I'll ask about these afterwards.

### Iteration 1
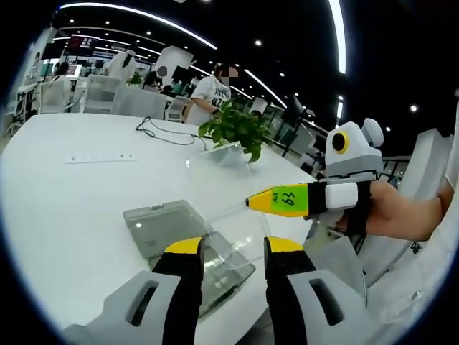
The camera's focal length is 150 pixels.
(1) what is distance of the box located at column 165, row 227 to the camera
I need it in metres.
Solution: 0.27
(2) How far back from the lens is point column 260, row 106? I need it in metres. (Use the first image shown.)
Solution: 5.21

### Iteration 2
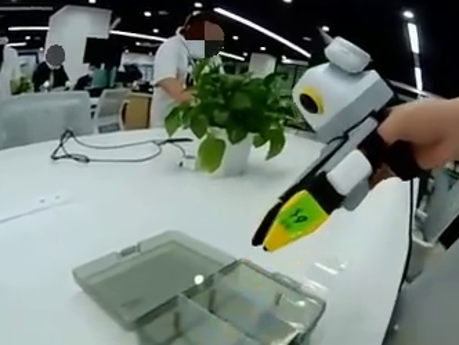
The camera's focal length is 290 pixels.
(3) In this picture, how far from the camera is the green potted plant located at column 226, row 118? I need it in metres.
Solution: 0.71
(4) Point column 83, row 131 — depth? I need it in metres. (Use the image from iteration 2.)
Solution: 1.14

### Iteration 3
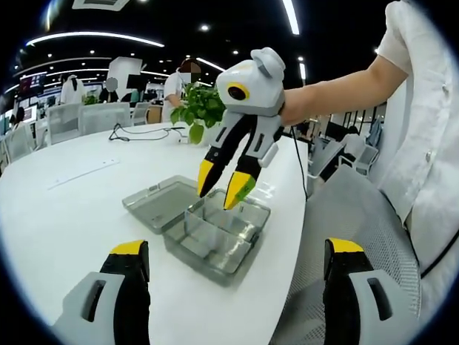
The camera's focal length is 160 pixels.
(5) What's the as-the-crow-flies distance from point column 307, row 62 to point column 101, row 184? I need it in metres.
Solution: 4.90
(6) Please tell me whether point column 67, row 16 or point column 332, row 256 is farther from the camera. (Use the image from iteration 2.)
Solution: point column 67, row 16
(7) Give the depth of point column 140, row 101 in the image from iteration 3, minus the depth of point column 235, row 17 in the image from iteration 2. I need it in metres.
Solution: -1.89
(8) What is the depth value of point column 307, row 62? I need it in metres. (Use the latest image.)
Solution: 3.16
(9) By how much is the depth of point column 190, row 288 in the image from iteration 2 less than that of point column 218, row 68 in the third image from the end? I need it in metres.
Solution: 1.14
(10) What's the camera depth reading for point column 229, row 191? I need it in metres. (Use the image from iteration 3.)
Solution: 0.17
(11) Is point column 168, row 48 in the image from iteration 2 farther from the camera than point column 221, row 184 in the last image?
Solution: yes
